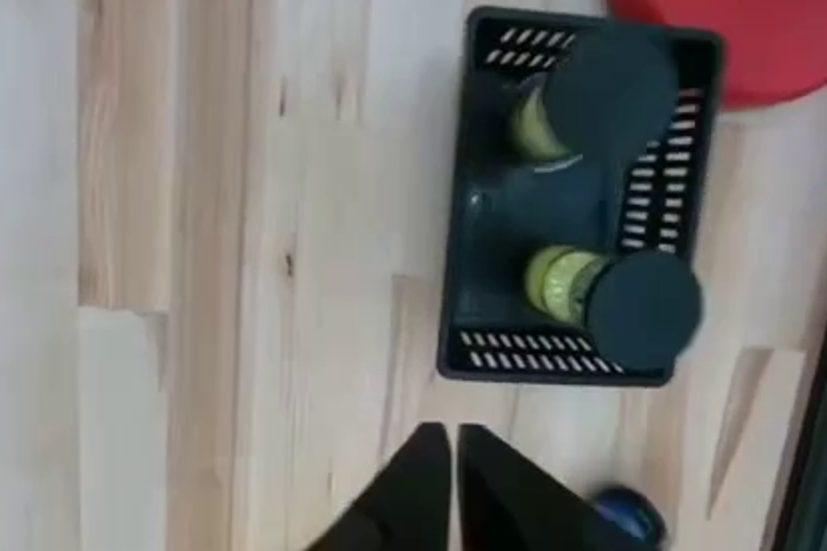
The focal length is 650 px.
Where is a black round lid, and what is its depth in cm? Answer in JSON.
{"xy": [645, 295], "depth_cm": 24.3}
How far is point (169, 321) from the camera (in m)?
0.326
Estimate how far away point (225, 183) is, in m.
0.314
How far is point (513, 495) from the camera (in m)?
0.078
